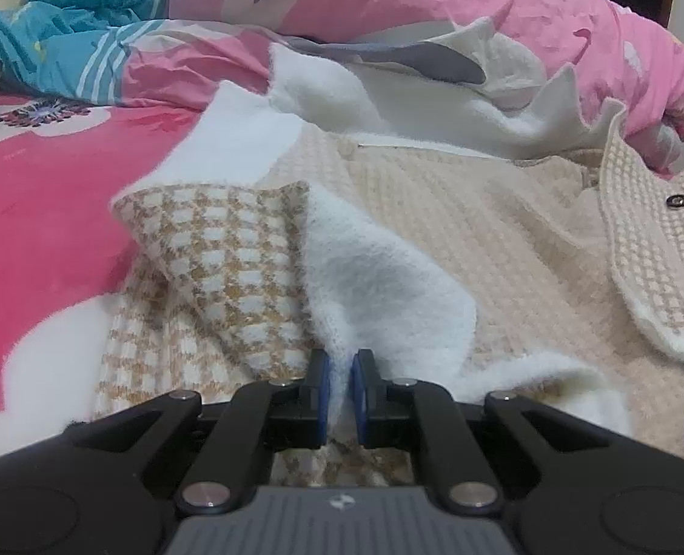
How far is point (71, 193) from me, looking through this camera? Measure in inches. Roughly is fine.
12 in.

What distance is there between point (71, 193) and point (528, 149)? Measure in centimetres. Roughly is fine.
53 cm.

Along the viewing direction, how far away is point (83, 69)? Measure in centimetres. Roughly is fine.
53 cm.

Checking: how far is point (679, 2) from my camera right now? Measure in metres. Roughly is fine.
1.44 m.

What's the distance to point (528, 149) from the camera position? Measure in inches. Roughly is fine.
22 in.

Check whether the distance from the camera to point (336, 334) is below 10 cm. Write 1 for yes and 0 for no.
0

